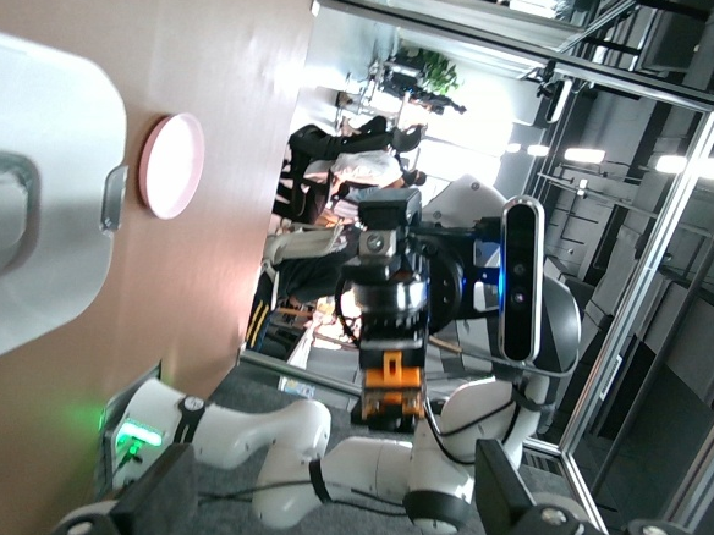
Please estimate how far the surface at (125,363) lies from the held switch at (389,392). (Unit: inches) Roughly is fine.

approx. 32 in

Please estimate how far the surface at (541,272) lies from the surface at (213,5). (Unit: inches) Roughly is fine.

approx. 32 in

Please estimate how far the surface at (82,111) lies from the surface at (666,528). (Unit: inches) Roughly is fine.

approx. 18 in

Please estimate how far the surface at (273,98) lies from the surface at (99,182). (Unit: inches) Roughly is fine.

approx. 36 in

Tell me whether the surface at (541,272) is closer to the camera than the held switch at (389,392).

no

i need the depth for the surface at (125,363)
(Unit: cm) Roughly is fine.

approx. 90 cm

